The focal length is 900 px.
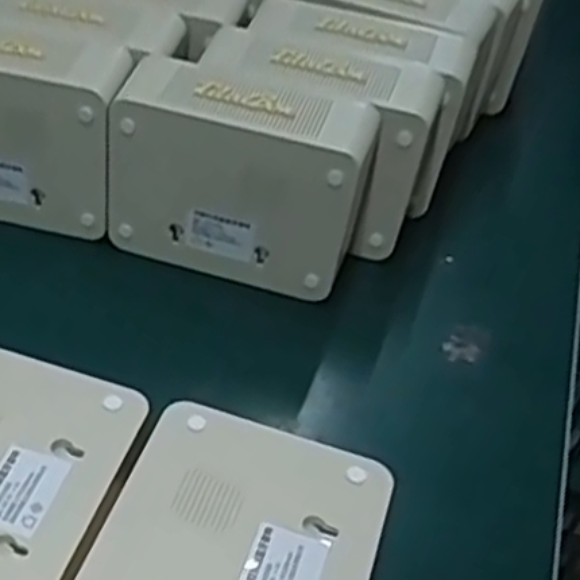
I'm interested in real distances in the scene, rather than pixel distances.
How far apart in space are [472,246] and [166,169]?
0.211 meters

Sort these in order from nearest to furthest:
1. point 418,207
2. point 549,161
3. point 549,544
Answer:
point 549,544 < point 418,207 < point 549,161

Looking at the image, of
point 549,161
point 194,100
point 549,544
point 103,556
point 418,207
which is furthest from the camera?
point 549,161

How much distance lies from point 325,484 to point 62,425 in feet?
0.370

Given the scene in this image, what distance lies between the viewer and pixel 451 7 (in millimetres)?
622

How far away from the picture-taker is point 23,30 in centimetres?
51.6

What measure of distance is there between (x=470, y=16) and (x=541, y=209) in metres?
0.139

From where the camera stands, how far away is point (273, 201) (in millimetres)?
499

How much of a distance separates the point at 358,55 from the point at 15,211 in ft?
0.723

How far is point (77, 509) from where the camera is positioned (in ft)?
1.114

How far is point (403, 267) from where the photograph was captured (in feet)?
1.874

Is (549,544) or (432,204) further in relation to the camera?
(432,204)

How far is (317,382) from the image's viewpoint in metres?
0.488

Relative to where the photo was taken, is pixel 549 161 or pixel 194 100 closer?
pixel 194 100

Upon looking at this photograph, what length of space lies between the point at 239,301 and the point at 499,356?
15.0 cm

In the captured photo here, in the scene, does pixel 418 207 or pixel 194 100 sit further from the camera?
pixel 418 207

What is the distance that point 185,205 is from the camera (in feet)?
1.691

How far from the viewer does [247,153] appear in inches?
19.00

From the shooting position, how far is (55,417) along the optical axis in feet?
1.208

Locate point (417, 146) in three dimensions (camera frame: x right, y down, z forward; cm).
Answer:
(6.8, -7.6, 51.9)

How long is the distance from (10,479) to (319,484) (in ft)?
0.413

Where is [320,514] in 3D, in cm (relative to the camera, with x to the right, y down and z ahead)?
(1.2, 9.0, 35.5)

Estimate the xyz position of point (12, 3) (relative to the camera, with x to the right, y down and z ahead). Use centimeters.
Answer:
(-16.4, -16.8, 53.7)
